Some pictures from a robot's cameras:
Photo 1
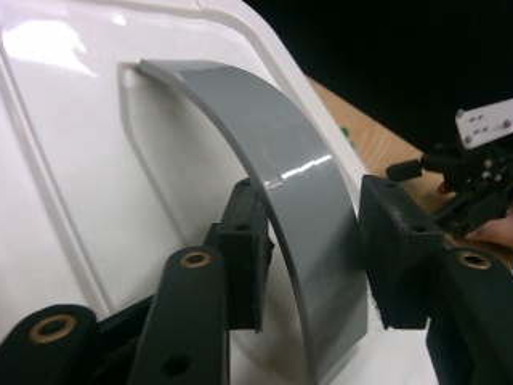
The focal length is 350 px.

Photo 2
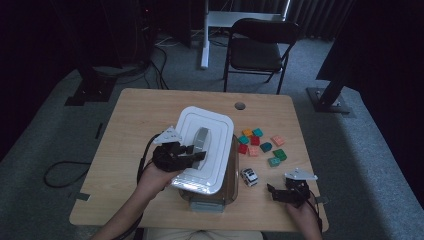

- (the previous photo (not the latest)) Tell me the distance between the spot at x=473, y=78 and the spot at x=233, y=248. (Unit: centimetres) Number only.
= 90
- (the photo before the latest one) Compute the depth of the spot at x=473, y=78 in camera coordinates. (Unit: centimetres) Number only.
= 77
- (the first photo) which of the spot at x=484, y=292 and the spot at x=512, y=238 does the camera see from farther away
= spot at x=512, y=238
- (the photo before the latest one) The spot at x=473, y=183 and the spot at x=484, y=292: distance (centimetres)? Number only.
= 32
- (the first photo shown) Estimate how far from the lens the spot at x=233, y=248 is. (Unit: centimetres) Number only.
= 8
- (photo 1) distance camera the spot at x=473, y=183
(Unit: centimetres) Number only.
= 33
